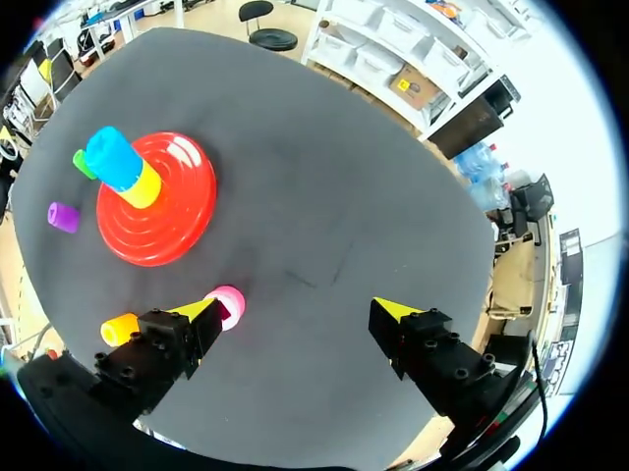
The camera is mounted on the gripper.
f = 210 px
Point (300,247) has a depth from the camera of 23.5 centimetres.
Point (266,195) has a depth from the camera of 24.1 centimetres.
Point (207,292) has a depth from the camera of 20.2 centimetres.
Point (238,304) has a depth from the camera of 17.5 centimetres.
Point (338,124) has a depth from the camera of 29.1 centimetres.
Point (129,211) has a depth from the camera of 17.6 centimetres.
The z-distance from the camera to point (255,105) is 26.7 centimetres.
